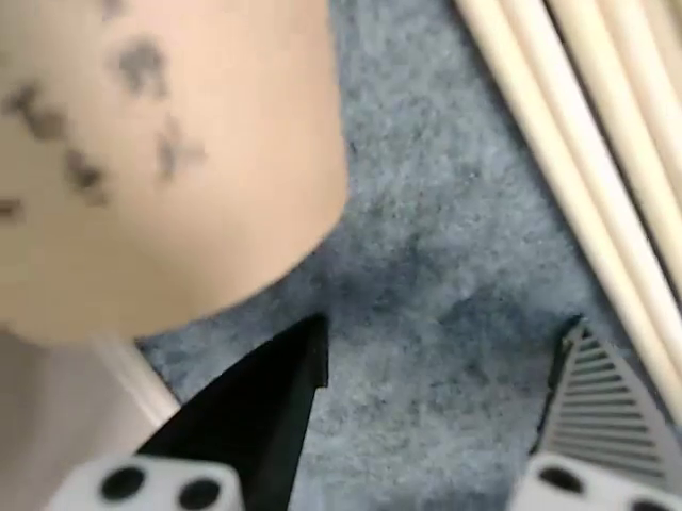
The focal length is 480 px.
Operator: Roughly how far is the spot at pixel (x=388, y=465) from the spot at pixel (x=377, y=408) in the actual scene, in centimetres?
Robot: 2.8cm
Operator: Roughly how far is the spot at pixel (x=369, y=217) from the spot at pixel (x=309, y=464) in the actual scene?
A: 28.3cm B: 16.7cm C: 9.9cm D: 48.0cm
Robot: C
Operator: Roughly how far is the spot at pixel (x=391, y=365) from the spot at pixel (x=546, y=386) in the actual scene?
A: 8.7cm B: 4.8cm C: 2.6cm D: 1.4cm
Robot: B
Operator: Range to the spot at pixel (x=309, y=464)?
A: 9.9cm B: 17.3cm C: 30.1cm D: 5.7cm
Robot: B
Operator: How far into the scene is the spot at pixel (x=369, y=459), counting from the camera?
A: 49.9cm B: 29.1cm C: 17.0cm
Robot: C
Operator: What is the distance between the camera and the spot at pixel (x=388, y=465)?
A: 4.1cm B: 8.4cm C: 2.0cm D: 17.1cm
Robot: D
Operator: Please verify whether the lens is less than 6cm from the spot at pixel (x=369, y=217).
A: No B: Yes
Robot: A
